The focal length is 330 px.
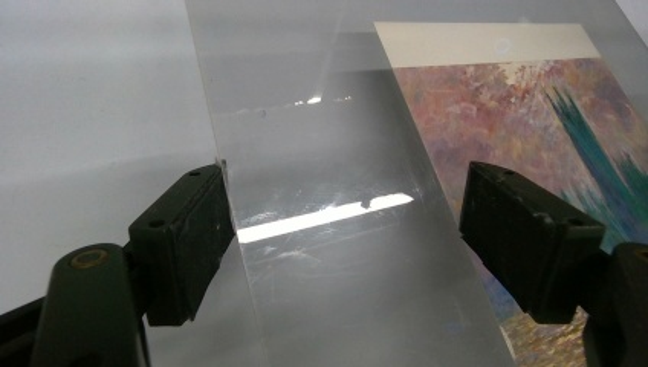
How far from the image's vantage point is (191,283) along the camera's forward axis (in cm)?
7.0

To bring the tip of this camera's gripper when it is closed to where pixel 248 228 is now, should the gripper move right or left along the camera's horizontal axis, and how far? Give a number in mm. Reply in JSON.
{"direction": "left", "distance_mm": 35}

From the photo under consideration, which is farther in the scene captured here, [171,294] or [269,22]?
[269,22]

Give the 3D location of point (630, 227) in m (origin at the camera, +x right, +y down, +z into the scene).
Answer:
(0.131, 0.018, 0.141)

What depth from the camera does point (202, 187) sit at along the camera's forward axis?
0.265ft

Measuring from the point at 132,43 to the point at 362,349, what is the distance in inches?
5.46

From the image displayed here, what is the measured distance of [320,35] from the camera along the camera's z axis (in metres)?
0.150

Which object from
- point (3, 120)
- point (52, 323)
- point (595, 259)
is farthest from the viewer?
point (3, 120)

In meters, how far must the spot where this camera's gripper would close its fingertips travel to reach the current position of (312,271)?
0.033

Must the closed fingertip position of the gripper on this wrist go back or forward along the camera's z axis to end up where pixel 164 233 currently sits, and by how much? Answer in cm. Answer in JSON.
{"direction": "back", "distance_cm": 4.9}

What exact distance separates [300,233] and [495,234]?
0.063 meters

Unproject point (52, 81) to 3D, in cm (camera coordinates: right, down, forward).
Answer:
(-9.1, -3.4, 11.0)

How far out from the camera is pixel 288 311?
4.32 inches

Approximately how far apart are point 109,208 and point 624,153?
8.52 inches

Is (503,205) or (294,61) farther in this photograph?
(294,61)

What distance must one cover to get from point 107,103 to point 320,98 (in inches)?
3.12

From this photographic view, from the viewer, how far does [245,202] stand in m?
0.114

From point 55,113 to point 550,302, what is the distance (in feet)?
0.493

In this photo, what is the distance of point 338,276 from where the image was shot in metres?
0.122

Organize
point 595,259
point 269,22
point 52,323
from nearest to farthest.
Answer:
point 52,323 → point 595,259 → point 269,22

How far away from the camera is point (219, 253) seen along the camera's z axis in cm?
8.6

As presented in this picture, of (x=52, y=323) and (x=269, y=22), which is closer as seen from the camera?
(x=52, y=323)

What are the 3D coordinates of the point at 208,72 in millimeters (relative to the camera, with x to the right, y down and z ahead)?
(-45, -43, 129)

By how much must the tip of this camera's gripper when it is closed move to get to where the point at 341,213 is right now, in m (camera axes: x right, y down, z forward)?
(-0.003, 0.009, 0.015)

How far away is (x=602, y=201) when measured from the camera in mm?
141

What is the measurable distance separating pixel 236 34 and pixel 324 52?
39mm

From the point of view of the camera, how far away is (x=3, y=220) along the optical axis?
0.099 m
